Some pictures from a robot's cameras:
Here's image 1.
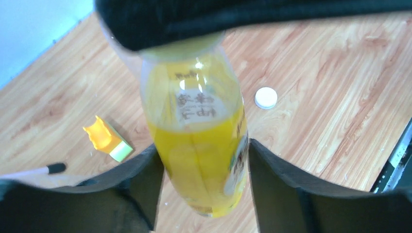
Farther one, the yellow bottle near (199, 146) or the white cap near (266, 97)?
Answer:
white cap
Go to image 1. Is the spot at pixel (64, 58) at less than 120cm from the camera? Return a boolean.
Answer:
True
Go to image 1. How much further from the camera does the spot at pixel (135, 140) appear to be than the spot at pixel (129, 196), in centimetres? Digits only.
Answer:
31.6
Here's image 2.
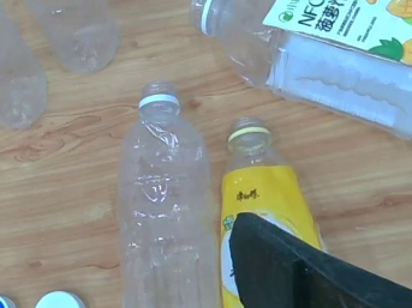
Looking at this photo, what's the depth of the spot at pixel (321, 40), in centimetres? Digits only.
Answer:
34.9
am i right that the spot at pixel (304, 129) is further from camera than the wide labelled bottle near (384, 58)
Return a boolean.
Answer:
True
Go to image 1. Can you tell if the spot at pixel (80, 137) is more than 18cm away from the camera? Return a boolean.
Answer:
True
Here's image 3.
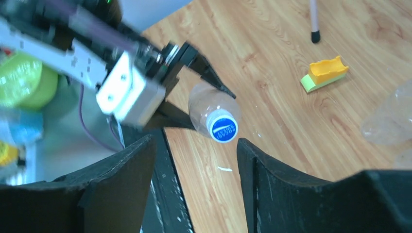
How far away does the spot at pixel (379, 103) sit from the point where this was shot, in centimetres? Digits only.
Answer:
40.2
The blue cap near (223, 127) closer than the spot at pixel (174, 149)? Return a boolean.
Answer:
True
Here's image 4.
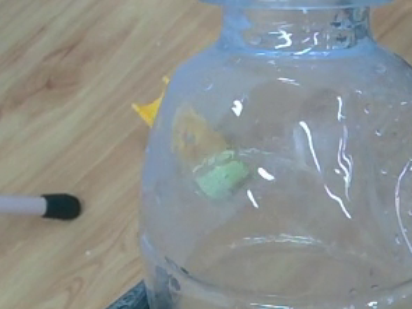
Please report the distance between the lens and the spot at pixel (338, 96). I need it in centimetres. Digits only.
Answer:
9.1
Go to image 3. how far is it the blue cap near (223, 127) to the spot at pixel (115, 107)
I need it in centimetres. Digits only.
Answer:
10.2
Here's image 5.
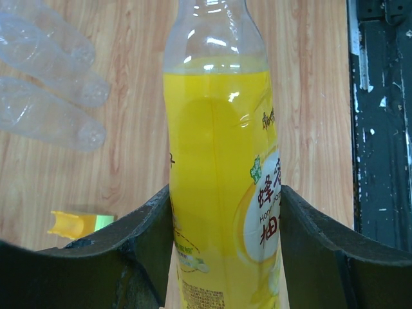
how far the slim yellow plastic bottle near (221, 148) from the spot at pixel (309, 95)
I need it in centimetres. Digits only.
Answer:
33.7
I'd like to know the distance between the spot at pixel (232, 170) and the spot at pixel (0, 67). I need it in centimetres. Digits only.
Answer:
64.9
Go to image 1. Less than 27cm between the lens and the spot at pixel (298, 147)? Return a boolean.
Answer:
False
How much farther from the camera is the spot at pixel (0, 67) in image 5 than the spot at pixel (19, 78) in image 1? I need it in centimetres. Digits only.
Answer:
9.9
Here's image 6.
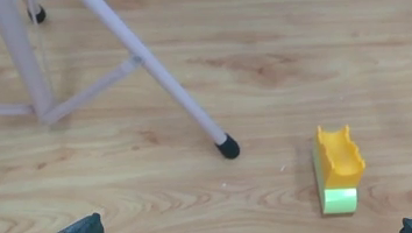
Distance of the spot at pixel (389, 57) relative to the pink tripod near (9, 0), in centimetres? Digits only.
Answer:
43.5
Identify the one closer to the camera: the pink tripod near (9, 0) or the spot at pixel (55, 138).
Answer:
pink tripod near (9, 0)
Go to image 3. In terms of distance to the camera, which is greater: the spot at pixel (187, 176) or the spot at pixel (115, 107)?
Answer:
spot at pixel (187, 176)
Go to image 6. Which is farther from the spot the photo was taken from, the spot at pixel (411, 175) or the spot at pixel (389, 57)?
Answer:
spot at pixel (389, 57)
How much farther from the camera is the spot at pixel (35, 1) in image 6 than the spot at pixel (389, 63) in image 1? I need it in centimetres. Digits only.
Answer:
24.0
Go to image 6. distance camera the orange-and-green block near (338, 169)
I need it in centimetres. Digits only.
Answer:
46.0
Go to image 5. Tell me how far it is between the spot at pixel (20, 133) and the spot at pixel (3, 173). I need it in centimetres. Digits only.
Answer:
22.3
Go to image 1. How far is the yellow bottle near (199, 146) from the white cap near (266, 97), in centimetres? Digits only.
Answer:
31.6
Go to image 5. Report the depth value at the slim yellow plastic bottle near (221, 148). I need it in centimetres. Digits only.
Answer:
10.0
